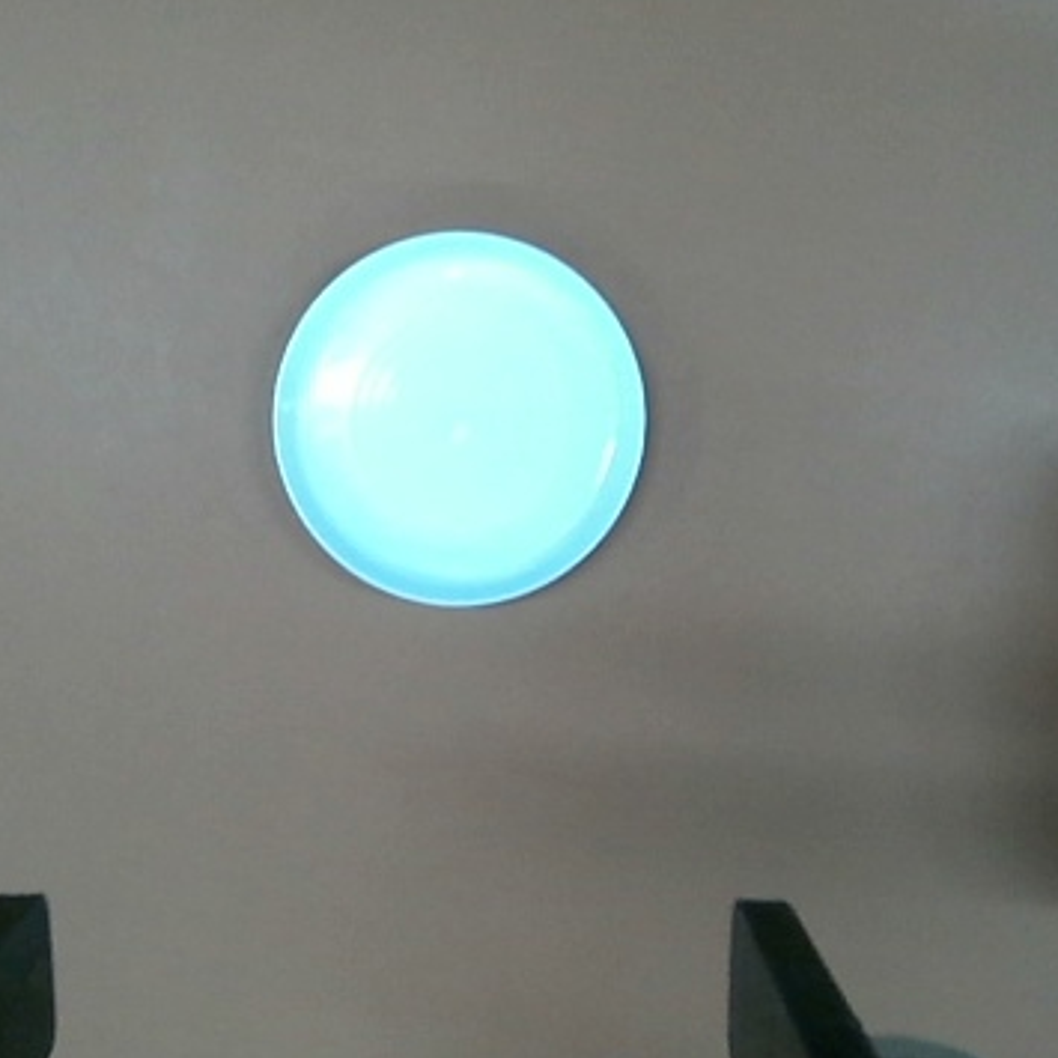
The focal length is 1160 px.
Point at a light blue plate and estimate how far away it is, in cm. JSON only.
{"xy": [463, 388], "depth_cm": 58.7}
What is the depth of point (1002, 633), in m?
0.596
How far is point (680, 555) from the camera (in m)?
0.596
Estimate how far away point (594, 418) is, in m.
0.584
